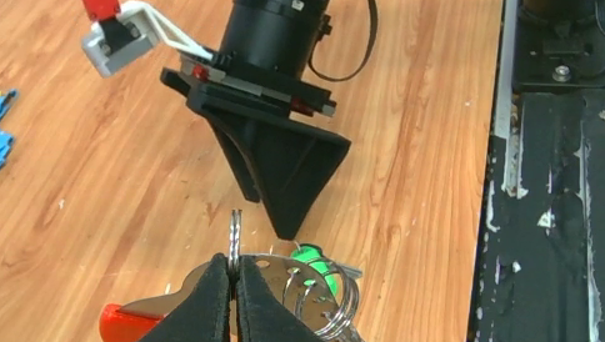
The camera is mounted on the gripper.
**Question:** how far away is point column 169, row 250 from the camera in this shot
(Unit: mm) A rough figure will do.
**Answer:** 423

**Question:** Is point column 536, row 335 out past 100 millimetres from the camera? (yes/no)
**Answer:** Yes.

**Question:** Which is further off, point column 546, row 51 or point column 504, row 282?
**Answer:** point column 546, row 51

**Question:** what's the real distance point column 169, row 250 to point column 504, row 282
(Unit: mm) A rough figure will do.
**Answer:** 245

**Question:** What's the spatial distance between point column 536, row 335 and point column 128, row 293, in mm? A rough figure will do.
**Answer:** 282

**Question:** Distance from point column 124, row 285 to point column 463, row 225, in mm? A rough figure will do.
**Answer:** 258

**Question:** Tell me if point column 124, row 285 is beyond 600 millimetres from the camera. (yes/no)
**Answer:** No.

